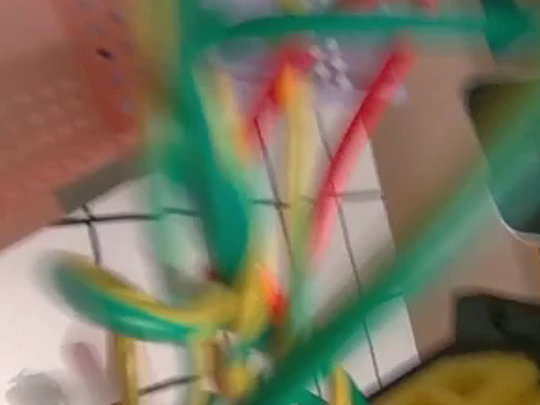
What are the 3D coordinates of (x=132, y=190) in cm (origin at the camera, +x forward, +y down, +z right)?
(43.5, -0.7, -8.2)

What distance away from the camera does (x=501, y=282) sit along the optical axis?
741 mm

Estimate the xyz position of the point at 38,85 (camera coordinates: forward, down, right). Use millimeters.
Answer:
(387, -62, -123)

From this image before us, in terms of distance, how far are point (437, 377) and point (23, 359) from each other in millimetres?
235

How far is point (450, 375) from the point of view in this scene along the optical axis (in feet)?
0.539

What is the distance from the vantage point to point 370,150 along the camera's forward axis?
736 mm

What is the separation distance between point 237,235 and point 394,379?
0.093 metres

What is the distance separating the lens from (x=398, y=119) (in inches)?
30.73

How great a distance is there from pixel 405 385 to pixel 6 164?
0.839 feet

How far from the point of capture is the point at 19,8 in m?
0.390

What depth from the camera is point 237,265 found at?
89 mm

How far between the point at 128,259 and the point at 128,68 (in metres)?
0.107

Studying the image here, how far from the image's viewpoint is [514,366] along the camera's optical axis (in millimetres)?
161

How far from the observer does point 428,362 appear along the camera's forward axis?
172 mm

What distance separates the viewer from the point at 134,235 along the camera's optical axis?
427 mm

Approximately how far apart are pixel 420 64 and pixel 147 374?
1.573ft

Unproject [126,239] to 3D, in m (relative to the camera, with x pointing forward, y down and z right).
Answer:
(0.421, 0.021, -0.083)
